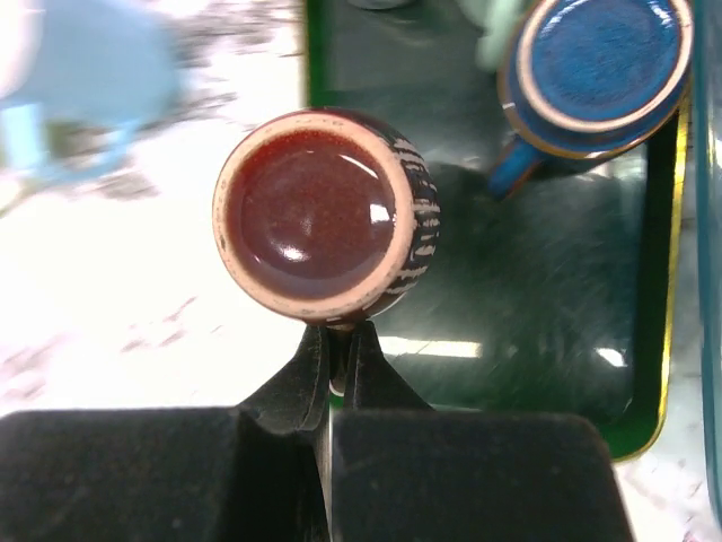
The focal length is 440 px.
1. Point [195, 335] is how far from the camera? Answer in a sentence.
Its depth is about 0.319 m.
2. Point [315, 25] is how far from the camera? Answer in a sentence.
Its depth is about 0.245 m.
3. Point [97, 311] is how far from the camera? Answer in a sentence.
Its depth is about 0.349 m.
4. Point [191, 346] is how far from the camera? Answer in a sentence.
Its depth is about 0.322 m.
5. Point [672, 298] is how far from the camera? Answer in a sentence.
Its depth is about 0.197 m.
